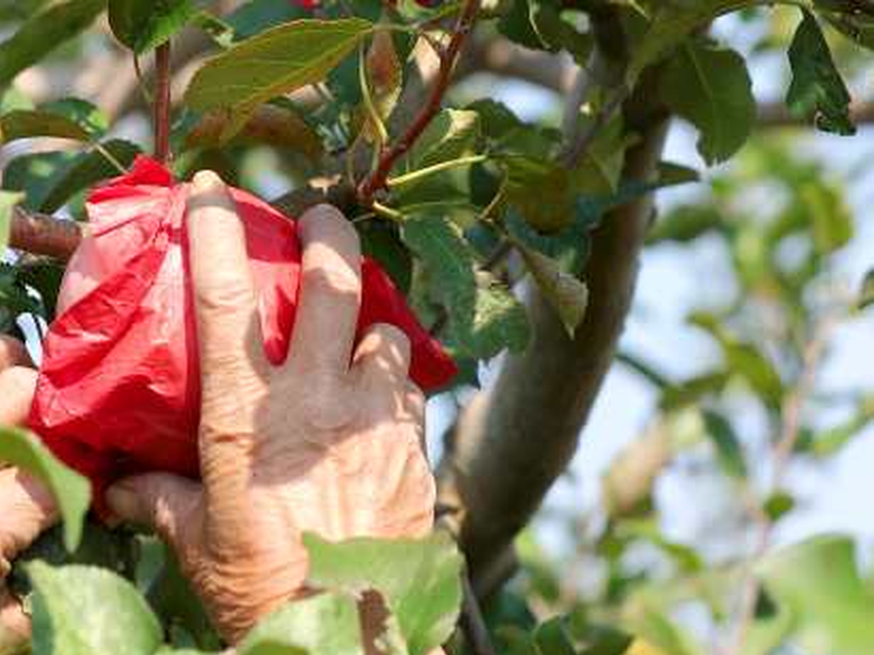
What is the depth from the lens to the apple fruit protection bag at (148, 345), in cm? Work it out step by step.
Edge pixels: (37, 369), (457, 369)
Real size across the view ≈ 14.1 cm
Size in the image = 457 - 37 = 420 px
Focal length ≈ 4840 px
Distance = focal length · real size / size in the image = 4840 · 14.1 / 420 = 162.5 cm
